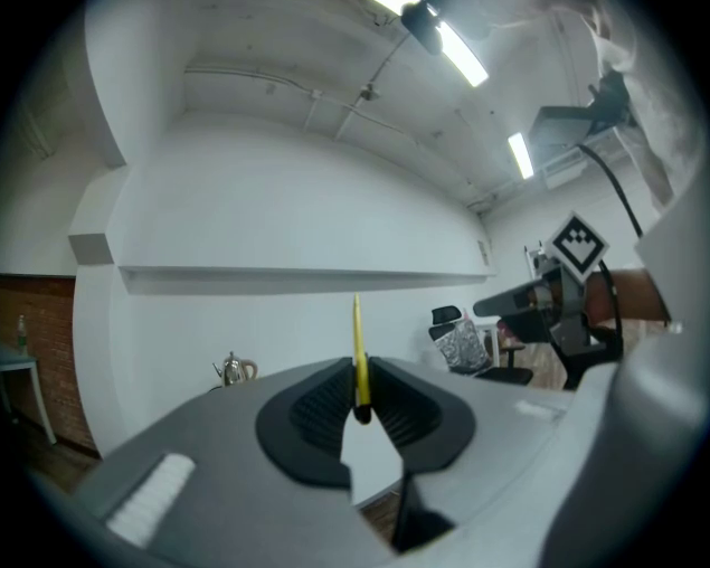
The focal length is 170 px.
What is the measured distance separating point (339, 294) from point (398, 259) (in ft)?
2.111

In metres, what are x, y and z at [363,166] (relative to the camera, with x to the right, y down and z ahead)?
(0.097, -1.277, 1.595)

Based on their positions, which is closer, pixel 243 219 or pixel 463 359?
pixel 243 219

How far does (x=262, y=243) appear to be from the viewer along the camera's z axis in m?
0.931

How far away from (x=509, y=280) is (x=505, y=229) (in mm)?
1199

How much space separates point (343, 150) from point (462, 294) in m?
2.543

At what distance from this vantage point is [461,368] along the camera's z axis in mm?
975

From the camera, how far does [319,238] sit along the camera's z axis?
1.138m

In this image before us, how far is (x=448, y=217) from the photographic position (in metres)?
2.419

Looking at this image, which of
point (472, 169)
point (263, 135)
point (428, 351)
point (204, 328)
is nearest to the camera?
point (204, 328)

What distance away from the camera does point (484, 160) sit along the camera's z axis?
1999 millimetres

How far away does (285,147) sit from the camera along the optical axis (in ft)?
3.738

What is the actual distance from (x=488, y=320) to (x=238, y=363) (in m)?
2.421

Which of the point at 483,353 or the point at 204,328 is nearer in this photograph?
the point at 204,328

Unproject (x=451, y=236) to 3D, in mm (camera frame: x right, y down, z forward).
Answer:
(1445, -708, 2279)

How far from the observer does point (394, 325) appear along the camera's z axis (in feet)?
5.004

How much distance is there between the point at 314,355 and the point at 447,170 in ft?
9.782

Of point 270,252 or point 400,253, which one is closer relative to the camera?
point 270,252

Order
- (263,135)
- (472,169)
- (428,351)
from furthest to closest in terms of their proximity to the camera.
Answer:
(472,169), (428,351), (263,135)

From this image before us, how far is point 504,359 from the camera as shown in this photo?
1.569m

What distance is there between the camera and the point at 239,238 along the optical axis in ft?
2.830

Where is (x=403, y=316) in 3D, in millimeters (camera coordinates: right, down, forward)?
(470, 325, 1605)

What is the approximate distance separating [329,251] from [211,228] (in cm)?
76.0
